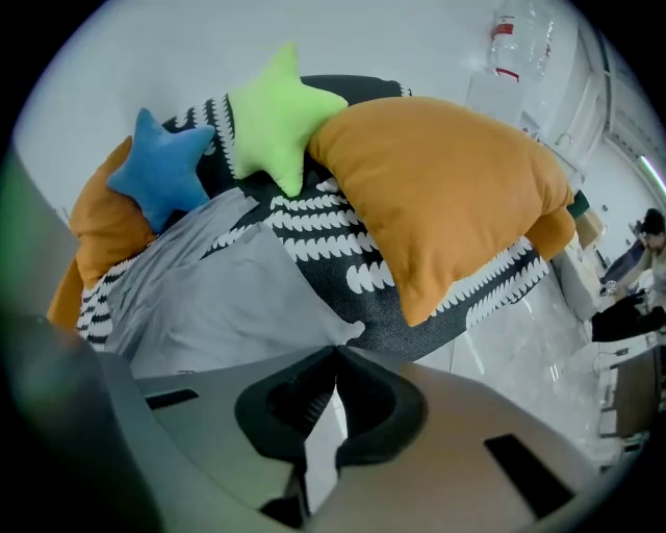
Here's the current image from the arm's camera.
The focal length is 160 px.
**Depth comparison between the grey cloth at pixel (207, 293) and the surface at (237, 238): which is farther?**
The surface at (237, 238)

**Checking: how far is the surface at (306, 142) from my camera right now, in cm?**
About 29.7 centimetres

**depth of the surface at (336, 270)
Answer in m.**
About 0.275 metres

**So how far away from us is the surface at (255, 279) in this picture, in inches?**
About 10.1 inches

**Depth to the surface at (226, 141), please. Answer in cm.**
About 32.2 centimetres

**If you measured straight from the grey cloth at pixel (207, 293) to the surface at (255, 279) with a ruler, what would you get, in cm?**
About 10.8 centimetres

